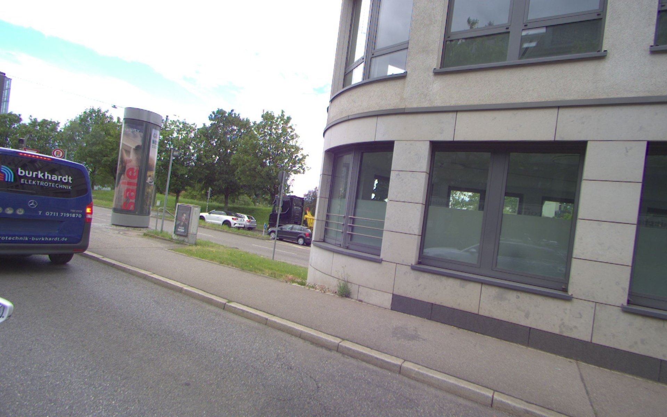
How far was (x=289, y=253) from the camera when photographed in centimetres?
2120

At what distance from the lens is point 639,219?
4206mm

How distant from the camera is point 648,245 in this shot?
4.29 meters

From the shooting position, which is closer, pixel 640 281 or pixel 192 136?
pixel 640 281

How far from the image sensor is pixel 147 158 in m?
14.6

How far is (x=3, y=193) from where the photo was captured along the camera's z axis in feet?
16.5

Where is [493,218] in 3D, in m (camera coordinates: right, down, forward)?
(2.43, 0.01, 5.26)

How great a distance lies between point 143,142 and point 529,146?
14517 mm

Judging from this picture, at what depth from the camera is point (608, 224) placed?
437 centimetres

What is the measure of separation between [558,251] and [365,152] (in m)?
3.54

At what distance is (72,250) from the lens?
19.1 feet

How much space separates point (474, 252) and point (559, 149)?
1816mm

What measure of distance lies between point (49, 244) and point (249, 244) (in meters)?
16.5

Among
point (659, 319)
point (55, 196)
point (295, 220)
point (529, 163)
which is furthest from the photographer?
point (295, 220)

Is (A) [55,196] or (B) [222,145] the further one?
(B) [222,145]

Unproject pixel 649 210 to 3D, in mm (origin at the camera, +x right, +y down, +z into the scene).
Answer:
(3951, -88, 4313)

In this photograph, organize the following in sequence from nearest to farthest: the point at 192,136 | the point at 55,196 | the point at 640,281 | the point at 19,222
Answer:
the point at 640,281 → the point at 19,222 → the point at 55,196 → the point at 192,136

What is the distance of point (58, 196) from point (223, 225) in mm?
21596

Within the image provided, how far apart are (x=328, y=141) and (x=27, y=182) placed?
5196 millimetres

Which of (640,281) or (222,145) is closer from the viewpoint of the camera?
(640,281)

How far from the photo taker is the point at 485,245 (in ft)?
17.3

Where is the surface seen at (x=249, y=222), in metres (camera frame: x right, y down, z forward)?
(-8.07, 0.39, 32.37)

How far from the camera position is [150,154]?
578 inches
